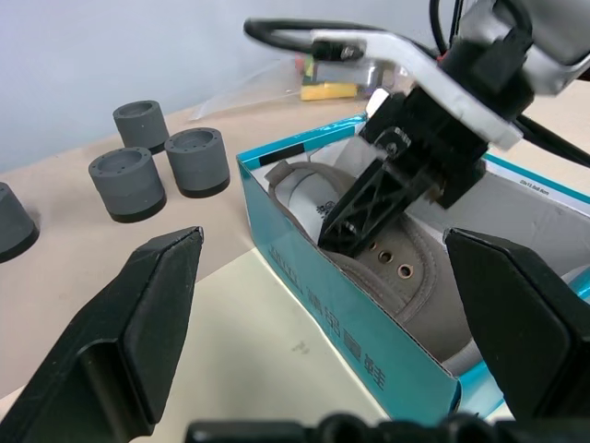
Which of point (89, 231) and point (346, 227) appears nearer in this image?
point (346, 227)

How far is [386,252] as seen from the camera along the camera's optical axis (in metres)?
0.230

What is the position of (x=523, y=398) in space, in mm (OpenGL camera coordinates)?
(44, -34, -70)

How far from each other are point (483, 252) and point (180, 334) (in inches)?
2.85

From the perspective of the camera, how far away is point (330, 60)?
0.535 ft

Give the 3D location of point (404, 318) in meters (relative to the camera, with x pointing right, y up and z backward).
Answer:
(0.063, -0.056, -0.209)

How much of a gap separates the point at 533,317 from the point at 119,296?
7.6 centimetres

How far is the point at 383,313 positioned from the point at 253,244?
7.64 inches

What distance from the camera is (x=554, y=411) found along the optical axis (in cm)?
6.4

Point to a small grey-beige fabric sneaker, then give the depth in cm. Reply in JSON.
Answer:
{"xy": [406, 278], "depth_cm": 22.1}

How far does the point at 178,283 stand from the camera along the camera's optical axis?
83mm

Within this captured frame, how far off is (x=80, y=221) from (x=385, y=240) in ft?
1.071

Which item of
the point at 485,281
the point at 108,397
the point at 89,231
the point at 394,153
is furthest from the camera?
the point at 89,231

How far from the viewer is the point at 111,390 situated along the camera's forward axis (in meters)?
0.060

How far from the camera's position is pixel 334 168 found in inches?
11.13

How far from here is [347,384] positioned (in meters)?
0.223

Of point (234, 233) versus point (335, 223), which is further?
point (234, 233)

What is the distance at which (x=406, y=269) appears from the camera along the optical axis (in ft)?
0.735
